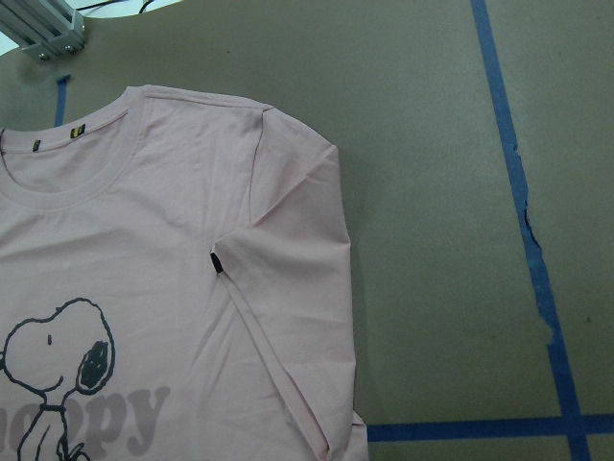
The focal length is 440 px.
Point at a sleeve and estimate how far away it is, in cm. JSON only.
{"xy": [282, 266], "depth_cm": 32.3}
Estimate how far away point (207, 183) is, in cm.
36.9
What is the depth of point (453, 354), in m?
0.28
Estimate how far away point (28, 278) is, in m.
0.39
